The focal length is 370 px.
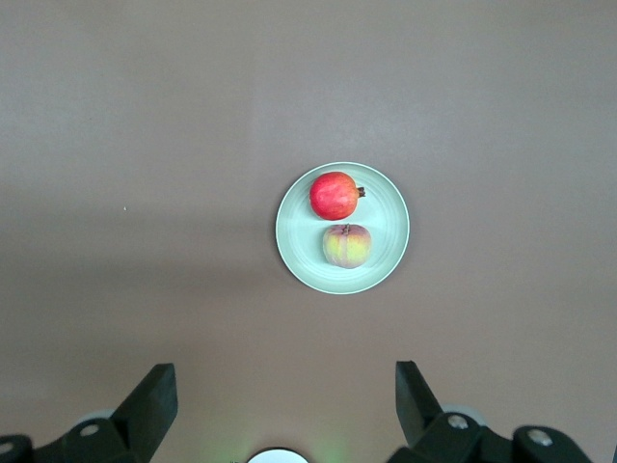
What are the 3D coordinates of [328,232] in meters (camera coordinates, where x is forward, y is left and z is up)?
(0.603, -0.028, 0.000)

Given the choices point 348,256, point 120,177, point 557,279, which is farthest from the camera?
point 557,279

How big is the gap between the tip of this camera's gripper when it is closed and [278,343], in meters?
0.535

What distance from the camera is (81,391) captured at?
2.239 feet

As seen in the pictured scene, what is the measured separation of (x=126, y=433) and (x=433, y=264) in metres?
0.611

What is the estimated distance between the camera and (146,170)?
0.618 metres

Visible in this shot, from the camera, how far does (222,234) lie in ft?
2.101

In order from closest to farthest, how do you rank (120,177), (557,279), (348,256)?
(348,256), (120,177), (557,279)

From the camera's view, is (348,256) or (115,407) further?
(115,407)

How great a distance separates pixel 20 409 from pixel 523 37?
1.095 metres

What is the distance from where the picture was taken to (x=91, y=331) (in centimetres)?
66.4

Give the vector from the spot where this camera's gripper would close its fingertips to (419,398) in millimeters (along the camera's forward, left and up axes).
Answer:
(-45, -46, 7)

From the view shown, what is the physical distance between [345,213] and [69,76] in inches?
19.33

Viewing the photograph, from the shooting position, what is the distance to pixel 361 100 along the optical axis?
609mm

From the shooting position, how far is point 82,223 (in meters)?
0.630

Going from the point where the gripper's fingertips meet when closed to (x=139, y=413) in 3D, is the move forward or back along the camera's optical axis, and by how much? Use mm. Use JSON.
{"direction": "back", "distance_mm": 47}

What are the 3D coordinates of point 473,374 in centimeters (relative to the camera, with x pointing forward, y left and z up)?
(69.8, -30.7, -26.7)

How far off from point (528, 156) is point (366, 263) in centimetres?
33.1

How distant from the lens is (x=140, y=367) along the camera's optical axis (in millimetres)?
678

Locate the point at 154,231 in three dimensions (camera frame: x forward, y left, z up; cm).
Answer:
(63.6, 26.7, 0.3)

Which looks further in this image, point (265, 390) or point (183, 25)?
point (265, 390)

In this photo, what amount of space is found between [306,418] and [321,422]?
3.1 centimetres

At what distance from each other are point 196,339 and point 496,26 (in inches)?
28.78

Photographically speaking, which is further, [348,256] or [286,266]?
[286,266]

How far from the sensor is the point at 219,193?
0.628 m

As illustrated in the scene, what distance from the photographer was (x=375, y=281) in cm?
64.0

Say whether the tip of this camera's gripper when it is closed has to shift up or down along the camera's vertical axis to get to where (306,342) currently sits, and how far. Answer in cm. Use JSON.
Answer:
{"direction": "down", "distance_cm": 14.0}
